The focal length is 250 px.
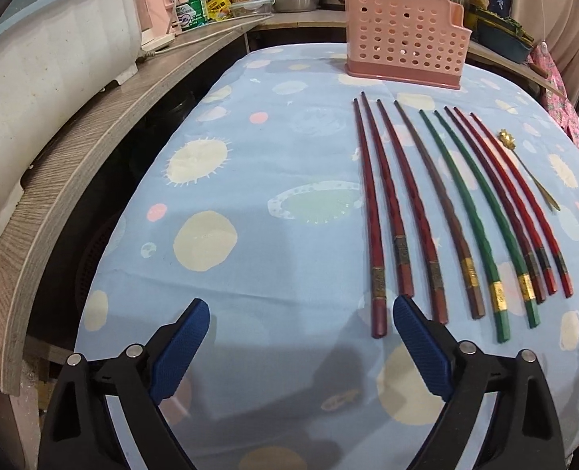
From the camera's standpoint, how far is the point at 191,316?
0.10 metres

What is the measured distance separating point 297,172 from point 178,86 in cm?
41.6

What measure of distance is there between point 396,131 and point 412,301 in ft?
0.57

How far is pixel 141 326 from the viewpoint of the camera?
0.13 m

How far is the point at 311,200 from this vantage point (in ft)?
0.56

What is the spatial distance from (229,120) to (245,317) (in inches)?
8.09

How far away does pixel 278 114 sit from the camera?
23.5 cm

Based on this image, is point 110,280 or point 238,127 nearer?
point 110,280

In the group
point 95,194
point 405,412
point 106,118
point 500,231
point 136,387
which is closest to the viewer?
point 136,387

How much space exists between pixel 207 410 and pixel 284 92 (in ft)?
1.03

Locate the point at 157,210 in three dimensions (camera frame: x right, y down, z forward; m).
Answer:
(-0.110, -0.020, 0.182)

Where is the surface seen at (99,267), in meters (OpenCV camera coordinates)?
(-0.159, 0.028, 0.159)

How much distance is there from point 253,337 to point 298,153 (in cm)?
14.7

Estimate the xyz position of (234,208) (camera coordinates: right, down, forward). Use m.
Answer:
(-0.039, -0.019, 0.173)

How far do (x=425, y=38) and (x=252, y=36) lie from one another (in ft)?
1.70

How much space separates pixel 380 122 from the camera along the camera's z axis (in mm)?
213

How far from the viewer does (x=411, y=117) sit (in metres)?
0.22

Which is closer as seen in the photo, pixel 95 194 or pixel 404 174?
pixel 404 174

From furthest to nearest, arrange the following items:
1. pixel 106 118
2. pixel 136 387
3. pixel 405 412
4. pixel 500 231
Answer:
pixel 106 118, pixel 500 231, pixel 405 412, pixel 136 387

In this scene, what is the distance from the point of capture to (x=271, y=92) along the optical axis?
0.27 m

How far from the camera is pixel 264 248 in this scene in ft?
0.50

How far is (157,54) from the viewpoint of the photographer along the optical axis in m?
0.30

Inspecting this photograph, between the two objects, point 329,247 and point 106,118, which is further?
point 106,118
